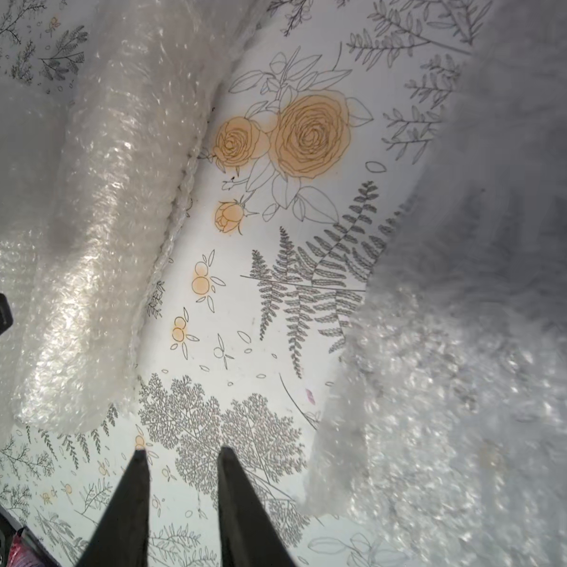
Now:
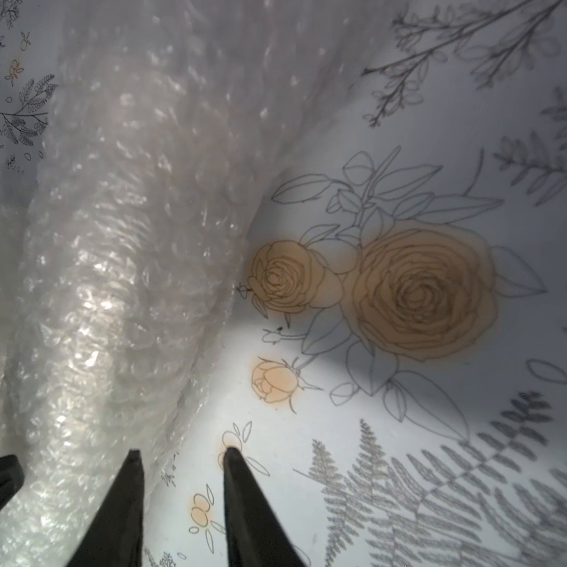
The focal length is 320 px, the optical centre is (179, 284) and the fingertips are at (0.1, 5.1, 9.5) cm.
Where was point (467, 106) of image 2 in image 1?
[333, 17]
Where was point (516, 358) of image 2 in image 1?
[360, 163]
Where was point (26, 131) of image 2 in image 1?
[60, 70]
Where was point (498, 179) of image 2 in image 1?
[349, 58]
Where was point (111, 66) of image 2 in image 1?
out of view
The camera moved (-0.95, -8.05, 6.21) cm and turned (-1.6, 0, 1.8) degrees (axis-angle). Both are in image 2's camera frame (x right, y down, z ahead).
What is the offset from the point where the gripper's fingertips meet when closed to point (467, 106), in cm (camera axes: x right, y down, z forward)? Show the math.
In image 1: (333, 17)
Lens distortion: small
Corrected for the turn = (333, 17) rotated by (1.6, 0, -1.8) degrees = (328, -3)
Parallax in x = 328 − 467 = -139 px
Pixels from centre = 328 − 179 = 149 px
Depth = (focal length × move right − pixels from centre × move ahead) / parallax = (320 × (-0.95) − 149 × 6.21) / (-139) = (-304 − 925.29) / (-139) = -1229.29 / (-139) = 8.8 cm
Right of the camera ≈ 8.0 cm
Down from the camera ≈ -4.6 cm
Offset = (right, down, depth) − fingertips = (8.0, -4.6, 8.8) − (0.1, 5.1, 9.5) = (7.9, -9.7, -0.7) cm
Between the fingers? no
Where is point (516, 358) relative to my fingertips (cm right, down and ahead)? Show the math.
In image 1: (360, 163)
Lens distortion: small, but non-square pixels can throw off triangulation
Depth by eye ≈ 8.9 cm
Right of the camera ≈ 9.4 cm
Down from the camera ≈ 1.9 cm
Offset = (right, down, depth) − fingertips = (9.4, 1.9, 8.9) − (0.1, 5.1, 9.5) = (9.3, -3.2, -0.6) cm
Between the fingers? no
